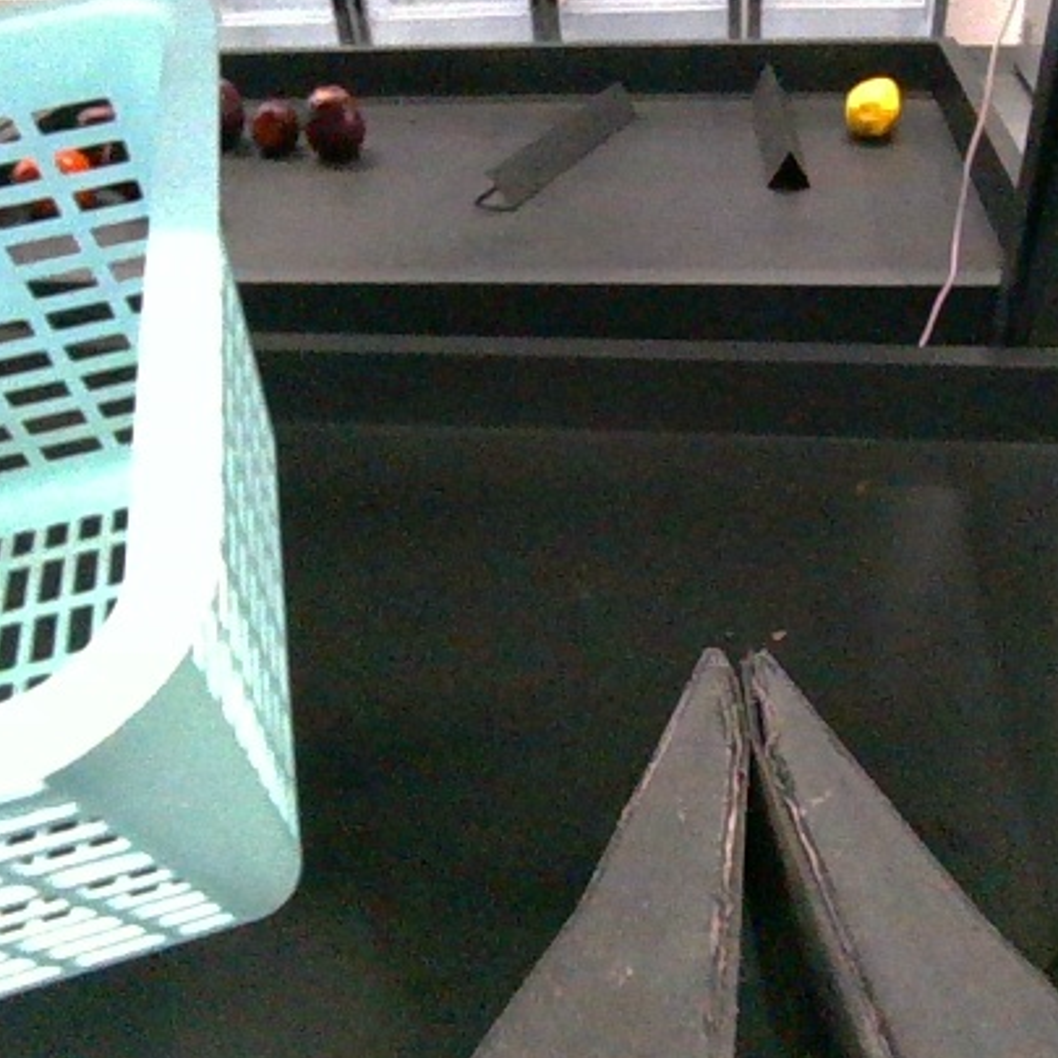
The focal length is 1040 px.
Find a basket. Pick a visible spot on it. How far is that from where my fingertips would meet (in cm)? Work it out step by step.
Where the fingertips would meet: at (732, 690), depth ~ 10.0 cm
Basket: at (50, 474), depth ~ 43.6 cm
Forward = object depth - fingertip depth = 43.6 - 10.0 = 33.6 cm
Right of the fingertips ~ -26.1 cm
Down from the fingertips ~ -1.5 cm
Total distance = sqrt(forward**2 + right**2 + down**2) = sqrt(33.6**2 + (-26.1)**2 + (-1.5)**2) = 42.6 cm
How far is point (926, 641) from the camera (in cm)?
63.5
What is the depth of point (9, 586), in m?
0.41
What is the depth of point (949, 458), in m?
0.78
